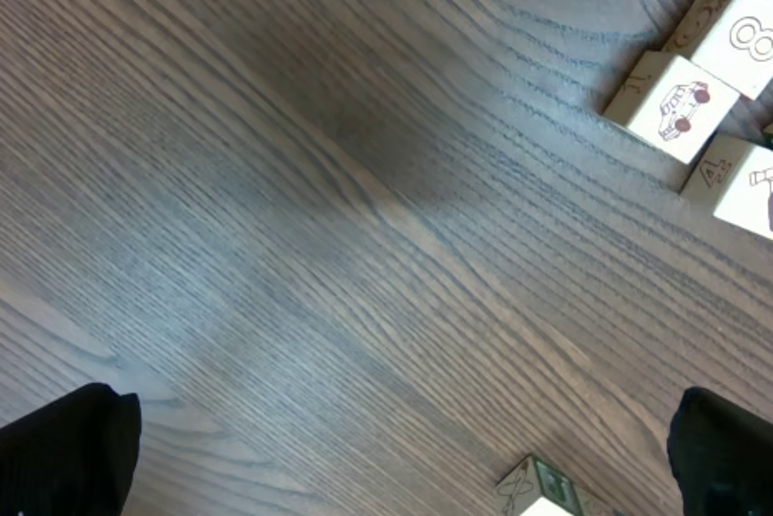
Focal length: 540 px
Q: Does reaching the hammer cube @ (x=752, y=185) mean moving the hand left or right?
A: With respect to the fingers, the hammer cube @ (x=752, y=185) is located on the right.
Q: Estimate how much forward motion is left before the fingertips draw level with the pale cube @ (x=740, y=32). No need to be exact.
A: The fingertips would draw even with the pale cube @ (x=740, y=32) after a forward move of 13 cm.
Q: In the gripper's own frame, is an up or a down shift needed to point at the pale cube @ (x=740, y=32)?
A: For pointing at the pale cube @ (x=740, y=32), the required vertical shift in the tool frame is up.
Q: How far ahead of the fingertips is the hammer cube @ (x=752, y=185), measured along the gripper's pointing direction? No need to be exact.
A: Along the tool axis, the hammer cube @ (x=752, y=185) sits beyond the tool tip by 12 cm.
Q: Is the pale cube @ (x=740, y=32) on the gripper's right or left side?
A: The side of the gripper that the pale cube @ (x=740, y=32) is on is the right.
